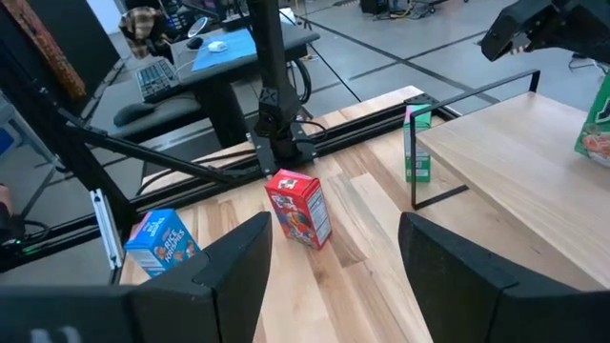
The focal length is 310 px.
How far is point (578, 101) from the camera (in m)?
2.200
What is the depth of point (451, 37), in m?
3.539
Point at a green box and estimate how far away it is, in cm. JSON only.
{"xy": [592, 147], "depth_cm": 31.8}
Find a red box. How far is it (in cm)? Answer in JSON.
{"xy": [293, 189], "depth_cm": 44.3}
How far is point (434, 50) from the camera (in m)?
3.350
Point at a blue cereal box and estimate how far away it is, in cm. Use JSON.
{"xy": [162, 244], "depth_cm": 44.1}
